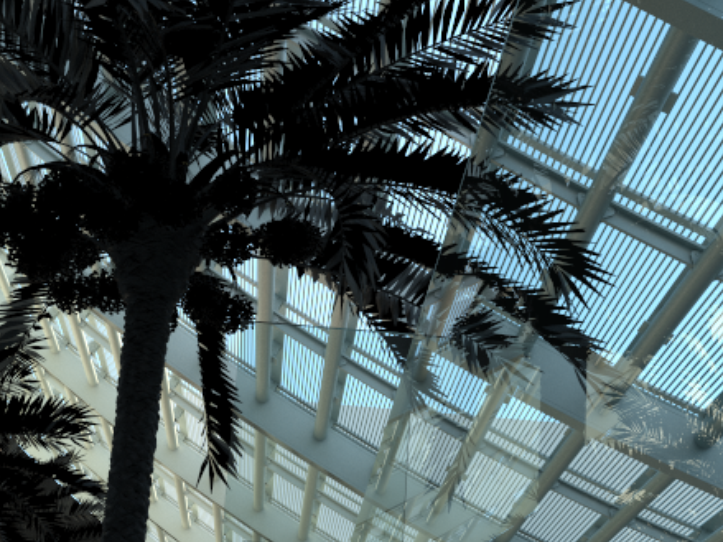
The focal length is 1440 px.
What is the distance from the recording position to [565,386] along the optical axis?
6.14 ft

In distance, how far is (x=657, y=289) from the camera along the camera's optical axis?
4.78ft

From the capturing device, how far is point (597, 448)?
1649 millimetres

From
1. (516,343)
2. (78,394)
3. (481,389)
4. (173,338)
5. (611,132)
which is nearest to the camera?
(611,132)

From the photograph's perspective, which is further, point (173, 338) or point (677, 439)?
point (173, 338)

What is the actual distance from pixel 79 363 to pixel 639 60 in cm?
2523

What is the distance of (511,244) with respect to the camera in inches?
97.4

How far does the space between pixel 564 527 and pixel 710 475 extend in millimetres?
595

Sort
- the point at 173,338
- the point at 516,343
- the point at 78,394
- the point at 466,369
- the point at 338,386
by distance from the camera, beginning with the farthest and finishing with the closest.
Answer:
the point at 78,394, the point at 173,338, the point at 338,386, the point at 466,369, the point at 516,343

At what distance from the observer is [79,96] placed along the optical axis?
279 inches

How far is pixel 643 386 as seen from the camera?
4.83 feet

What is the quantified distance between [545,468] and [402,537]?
2066 millimetres

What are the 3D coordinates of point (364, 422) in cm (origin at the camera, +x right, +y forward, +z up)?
(1, 408, -43)

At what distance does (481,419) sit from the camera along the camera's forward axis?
8.60 ft

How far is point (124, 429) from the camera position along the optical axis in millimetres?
7495

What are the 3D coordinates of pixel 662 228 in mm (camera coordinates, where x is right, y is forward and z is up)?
(299, 1465, 39)

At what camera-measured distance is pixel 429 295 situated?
152 inches

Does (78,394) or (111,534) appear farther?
(78,394)

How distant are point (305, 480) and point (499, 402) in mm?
1667

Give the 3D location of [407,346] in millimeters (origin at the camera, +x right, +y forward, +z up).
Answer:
(132, 4183, -224)

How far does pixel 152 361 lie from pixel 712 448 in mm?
6621

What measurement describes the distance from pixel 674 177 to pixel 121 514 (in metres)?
6.19

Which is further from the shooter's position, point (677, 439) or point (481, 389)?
point (481, 389)
